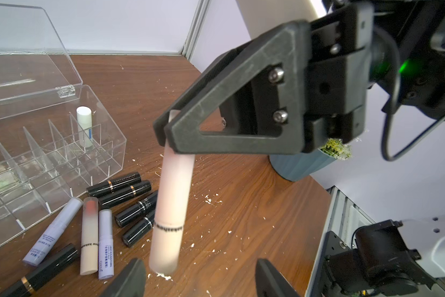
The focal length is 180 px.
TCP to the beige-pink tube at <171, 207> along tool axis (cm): 1.6
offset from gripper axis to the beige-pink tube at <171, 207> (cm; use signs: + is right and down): -1.5, -2.0
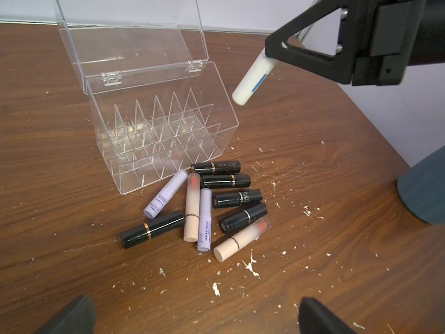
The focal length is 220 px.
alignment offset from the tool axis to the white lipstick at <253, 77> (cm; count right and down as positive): 6.3, -7.4
